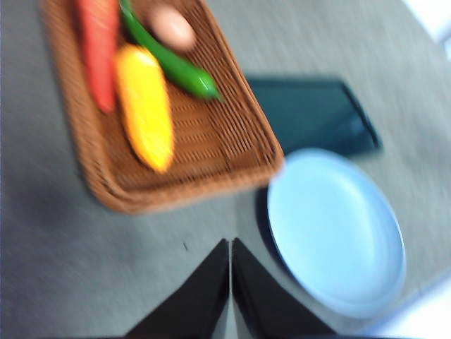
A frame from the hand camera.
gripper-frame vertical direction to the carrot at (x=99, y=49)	Up.
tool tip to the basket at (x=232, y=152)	0.26 meters.
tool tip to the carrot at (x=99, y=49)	0.30 meters.
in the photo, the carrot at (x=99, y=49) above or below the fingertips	Above.
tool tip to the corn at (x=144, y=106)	0.23 meters.
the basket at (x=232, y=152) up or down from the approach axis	Down.
